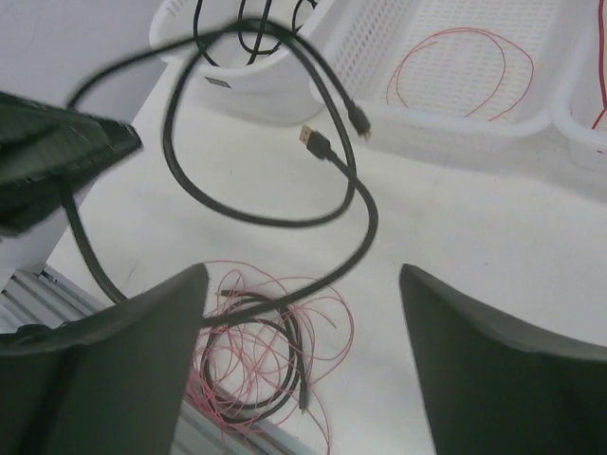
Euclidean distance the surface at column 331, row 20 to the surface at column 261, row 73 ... 0.104 m
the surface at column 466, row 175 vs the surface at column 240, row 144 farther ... the surface at column 240, row 144
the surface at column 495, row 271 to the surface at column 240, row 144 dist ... 0.413 m
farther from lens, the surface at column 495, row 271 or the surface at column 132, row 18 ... the surface at column 132, row 18
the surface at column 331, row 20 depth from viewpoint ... 0.435 m
